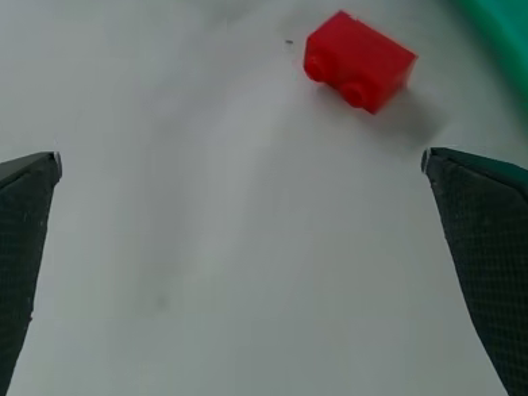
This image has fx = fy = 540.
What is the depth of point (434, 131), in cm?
18.0
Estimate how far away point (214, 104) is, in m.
0.19
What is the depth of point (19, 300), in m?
0.08
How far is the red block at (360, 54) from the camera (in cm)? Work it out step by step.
Actual size ≈ 2.3 cm
Edges: (338, 89), (375, 31)
Apparent size = √((375 - 338)² + (89 - 31)²) = 69 px
Distance = focal length × actual size / apparent size = 540 × 2.3 / 69 = 18.0 cm
